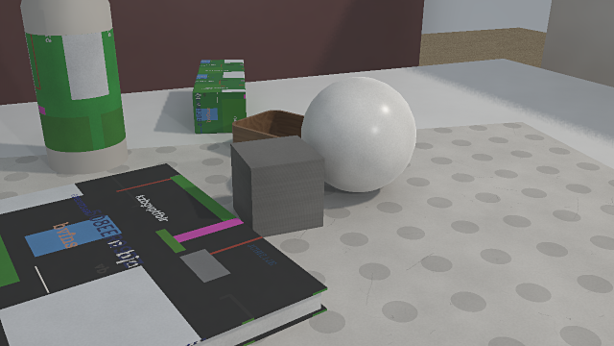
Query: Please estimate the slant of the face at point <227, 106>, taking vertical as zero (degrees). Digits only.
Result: 0
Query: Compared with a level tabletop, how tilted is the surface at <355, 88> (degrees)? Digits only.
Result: 23
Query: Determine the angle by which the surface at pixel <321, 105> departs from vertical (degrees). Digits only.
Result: 41
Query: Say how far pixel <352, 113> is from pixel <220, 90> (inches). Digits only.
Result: 6
